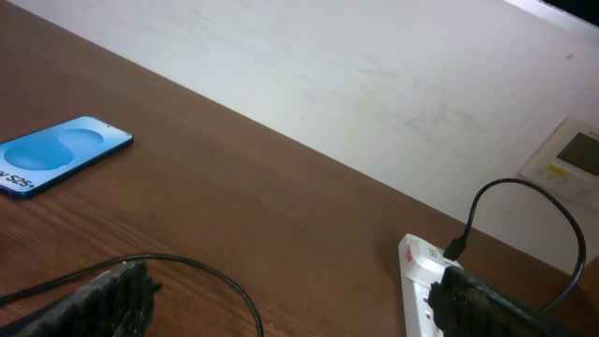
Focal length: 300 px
(1) How far back is the spot at (593, 111) relative to the spot at (86, 276), as seen by the camera in centimeters? No need to be exact.
Solution: 26 cm.
(2) Is the spot at (282, 249) in excess of 20 cm from the lens?
Solution: yes
(3) hey which is further back, the spot at (57, 219) or the spot at (117, 83)
Solution: The spot at (117, 83) lies farther out.
(4) What's the distance to the spot at (74, 288) from the camera position in centimeters? No need to be exact.
Solution: Roughly 23 cm from the viewpoint.
(5) Estimate the camera's range to the spot at (375, 76). Measure in centimeters. No need to be exact.
Solution: Maybe 56 cm.
